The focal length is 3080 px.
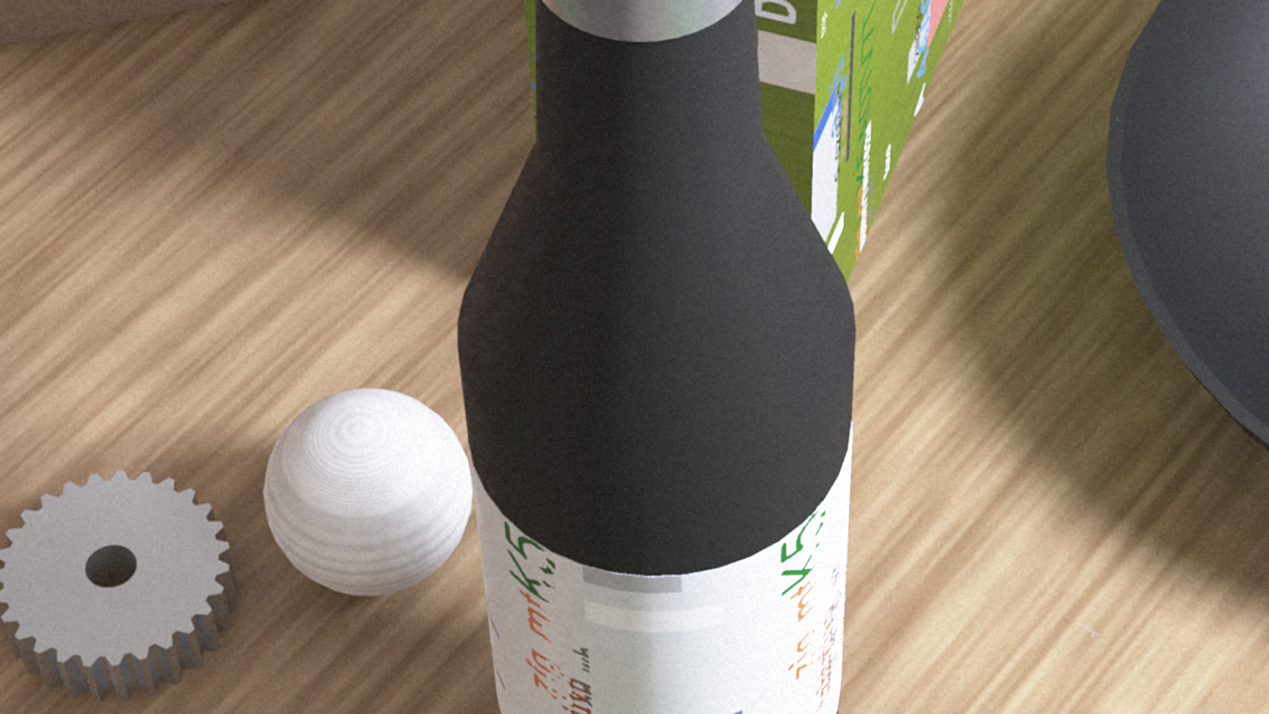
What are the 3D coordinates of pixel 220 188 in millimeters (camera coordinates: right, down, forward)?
(-90, -36, 668)

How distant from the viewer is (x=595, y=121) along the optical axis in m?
0.409

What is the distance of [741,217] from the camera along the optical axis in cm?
42.7

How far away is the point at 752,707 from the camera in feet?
1.633

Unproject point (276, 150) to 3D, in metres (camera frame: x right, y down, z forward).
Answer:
(-0.079, -0.045, 0.675)

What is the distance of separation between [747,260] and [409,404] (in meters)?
0.167

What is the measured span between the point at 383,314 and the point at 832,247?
0.317 feet

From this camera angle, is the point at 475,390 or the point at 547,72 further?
the point at 475,390

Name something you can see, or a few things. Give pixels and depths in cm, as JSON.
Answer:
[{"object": "gear", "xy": [130, 616], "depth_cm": 58.4}]

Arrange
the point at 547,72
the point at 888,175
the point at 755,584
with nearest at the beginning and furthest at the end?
1. the point at 547,72
2. the point at 755,584
3. the point at 888,175

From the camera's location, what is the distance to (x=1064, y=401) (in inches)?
24.64

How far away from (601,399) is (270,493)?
159mm

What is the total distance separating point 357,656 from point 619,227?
19.3 cm

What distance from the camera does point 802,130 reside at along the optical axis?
57.2 cm

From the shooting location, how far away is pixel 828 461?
0.465 meters

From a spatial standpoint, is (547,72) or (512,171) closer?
(547,72)

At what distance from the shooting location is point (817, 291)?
447mm

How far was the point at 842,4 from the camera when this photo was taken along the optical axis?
0.566 meters
